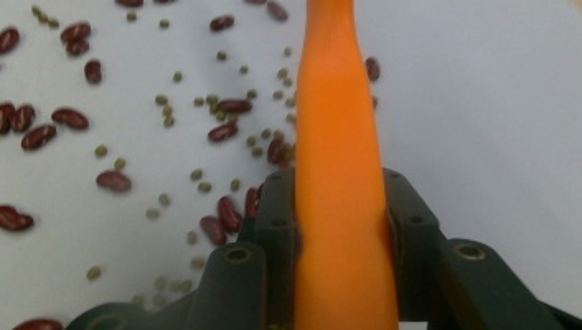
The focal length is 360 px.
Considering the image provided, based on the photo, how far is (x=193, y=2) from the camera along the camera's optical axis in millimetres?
215

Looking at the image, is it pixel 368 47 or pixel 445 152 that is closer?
pixel 445 152

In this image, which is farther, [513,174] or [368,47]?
[368,47]

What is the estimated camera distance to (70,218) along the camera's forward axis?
0.146m

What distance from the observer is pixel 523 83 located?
0.218 metres

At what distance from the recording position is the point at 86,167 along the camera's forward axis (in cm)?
15.8

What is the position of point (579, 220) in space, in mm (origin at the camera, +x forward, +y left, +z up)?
(175, -147, -28)

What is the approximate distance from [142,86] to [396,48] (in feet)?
0.480

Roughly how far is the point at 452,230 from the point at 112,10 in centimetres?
21.4

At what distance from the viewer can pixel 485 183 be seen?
0.586 ft

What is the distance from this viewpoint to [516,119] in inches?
7.96

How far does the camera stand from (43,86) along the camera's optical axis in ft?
0.574

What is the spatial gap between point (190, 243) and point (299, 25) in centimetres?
14.3

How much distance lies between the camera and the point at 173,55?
194mm

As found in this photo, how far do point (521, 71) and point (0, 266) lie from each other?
28.6 centimetres

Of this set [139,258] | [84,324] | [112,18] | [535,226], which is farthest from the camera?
[112,18]

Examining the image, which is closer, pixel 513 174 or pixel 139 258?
pixel 139 258

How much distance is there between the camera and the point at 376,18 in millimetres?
229

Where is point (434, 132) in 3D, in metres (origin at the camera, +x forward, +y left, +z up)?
(0.190, -0.077, 0.017)

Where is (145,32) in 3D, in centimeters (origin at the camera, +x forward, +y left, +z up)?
(19.9, 7.9, 7.2)

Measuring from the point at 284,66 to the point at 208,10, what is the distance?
59 millimetres

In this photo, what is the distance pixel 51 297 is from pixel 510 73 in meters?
0.264

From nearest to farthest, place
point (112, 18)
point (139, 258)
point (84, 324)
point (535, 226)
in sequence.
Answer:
point (84, 324) → point (139, 258) → point (535, 226) → point (112, 18)
